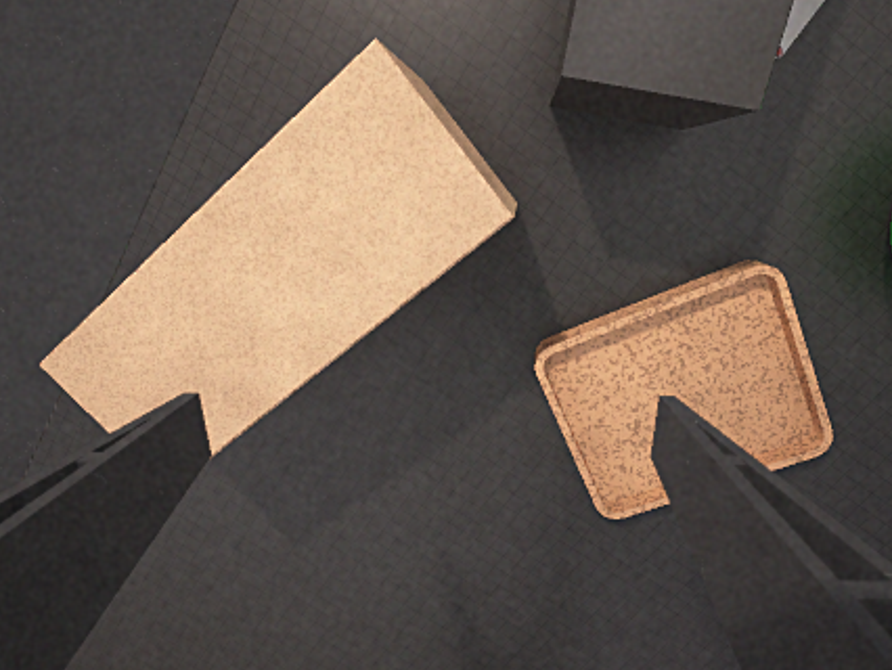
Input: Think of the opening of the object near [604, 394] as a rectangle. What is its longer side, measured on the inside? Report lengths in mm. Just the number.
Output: 97
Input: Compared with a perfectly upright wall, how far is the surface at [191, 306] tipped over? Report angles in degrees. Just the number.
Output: 90
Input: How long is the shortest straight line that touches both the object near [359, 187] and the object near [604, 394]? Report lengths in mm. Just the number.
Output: 54
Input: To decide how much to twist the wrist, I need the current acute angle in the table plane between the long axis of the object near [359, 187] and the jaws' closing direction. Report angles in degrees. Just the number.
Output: 39
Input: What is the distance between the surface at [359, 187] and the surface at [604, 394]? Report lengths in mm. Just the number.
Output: 140
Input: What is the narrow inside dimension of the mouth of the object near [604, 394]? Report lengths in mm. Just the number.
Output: 82
